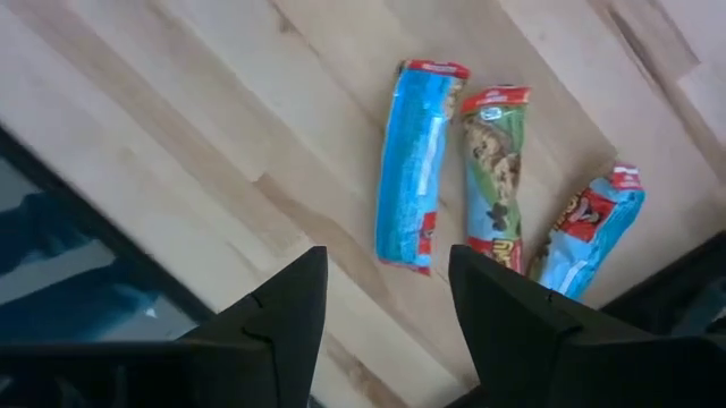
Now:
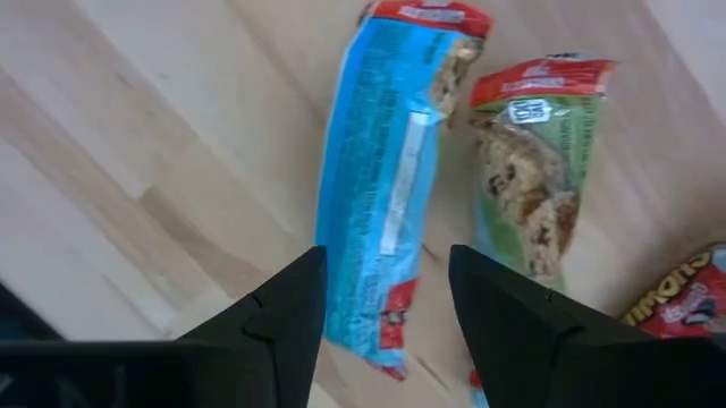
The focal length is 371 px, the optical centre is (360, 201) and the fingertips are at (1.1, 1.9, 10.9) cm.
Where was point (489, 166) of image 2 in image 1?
[473, 142]
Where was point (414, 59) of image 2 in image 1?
[433, 90]
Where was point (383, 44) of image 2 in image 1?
[417, 83]
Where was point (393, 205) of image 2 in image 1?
[424, 166]
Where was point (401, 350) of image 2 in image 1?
[430, 255]
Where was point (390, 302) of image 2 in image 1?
[424, 223]
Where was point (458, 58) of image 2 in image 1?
[455, 89]
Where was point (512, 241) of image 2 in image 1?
[487, 181]
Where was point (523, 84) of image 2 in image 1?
[487, 100]
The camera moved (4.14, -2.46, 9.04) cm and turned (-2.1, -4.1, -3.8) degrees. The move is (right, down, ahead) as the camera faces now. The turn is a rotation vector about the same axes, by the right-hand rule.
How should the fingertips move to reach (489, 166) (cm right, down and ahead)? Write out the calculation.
Same point in image 1: (473, 142)
Lens distortion: small
With the camera's turn undone = (473, 142) rotated by (2.1, 4.1, 3.8) degrees = (508, 135)
Shift in y = 135 - 166 = -31 px
Pixels from centre = 135 - 201 = -66 px
Depth = (focal length * move down - pixels from centre * move ahead) / shift = (371 * (-2.46) - (-66) * 9.04) / (-31) = (-912.66 - (-596.64)) / (-31) = -316.02 / (-31) = 10.2 cm
Right of the camera = (x - centre x) * depth / focal length = (489 - 360) * 10.2 / 371 = 3.5 cm
Down from the camera = (y - centre y) * depth / focal length = (166 - 201) * 10.2 / 371 = -1.0 cm
Offset = (right, down, depth) - fingertips = (3.5, -1.0, 10.2) - (1.1, 1.9, 10.9) = (2.4, -2.9, -0.7) cm
Would the fingertips close on that exact spot? no
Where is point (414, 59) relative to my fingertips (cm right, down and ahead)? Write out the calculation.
Same point in image 1: (433, 90)
Lens distortion: small
With the camera's turn undone = (433, 90) rotated by (2.1, 4.1, 3.8) degrees = (470, 79)
Shift in x = 470 - 414 = 56 px
Pixels from centre = 470 - 360 = 110 px
Depth = (focal length * move right - pixels from centre * move ahead) / shift = (371 * 4.14 - 110 * 9.04) / 56 = (1535.94 - 994.4) / 56 = 541.54 / 56 = 9.7 cm
Right of the camera = (x - centre x) * depth / focal length = (414 - 360) * 9.7 / 371 = 1.4 cm
Down from the camera = (y - centre y) * depth / focal length = (59 - 201) * 9.7 / 371 = -3.7 cm
Offset = (right, down, depth) - fingertips = (1.4, -3.7, 9.7) - (1.1, 1.9, 10.9) = (0.3, -5.6, -1.2) cm
Would the fingertips close on that exact spot? no
